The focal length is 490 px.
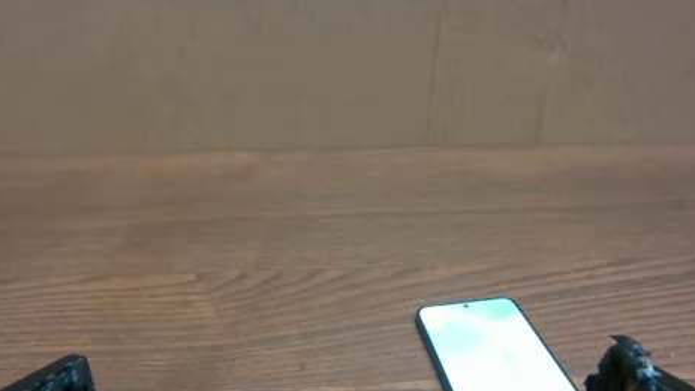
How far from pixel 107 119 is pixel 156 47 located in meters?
0.11

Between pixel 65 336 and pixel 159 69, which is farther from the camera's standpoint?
pixel 159 69

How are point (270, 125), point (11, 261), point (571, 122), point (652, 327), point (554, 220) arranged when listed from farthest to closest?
point (571, 122), point (270, 125), point (554, 220), point (11, 261), point (652, 327)

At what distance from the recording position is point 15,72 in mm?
528

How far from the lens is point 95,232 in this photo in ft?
1.44

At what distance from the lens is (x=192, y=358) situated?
0.31 m

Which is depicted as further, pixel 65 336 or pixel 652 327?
pixel 652 327

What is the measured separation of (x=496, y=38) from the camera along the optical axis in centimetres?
57.1

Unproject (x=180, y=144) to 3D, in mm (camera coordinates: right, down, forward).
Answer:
(-203, -61, 585)

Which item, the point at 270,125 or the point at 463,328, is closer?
the point at 463,328

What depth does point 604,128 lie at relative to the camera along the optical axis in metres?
0.64

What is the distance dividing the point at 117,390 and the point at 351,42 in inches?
16.52

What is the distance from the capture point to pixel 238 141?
23.28 inches

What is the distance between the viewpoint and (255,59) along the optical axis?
0.55 m

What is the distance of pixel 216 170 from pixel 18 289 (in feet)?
0.78

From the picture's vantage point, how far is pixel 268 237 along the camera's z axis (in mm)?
437

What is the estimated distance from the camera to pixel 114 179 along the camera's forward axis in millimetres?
532

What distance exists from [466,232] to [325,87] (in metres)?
0.24

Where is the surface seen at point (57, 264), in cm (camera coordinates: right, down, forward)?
(-24.4, 5.8, 39.8)

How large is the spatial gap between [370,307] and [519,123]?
372 millimetres

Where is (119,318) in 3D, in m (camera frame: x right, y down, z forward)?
(-0.166, 0.089, 0.344)

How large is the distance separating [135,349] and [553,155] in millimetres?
514

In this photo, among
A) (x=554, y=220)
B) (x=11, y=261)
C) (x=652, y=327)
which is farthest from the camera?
(x=554, y=220)
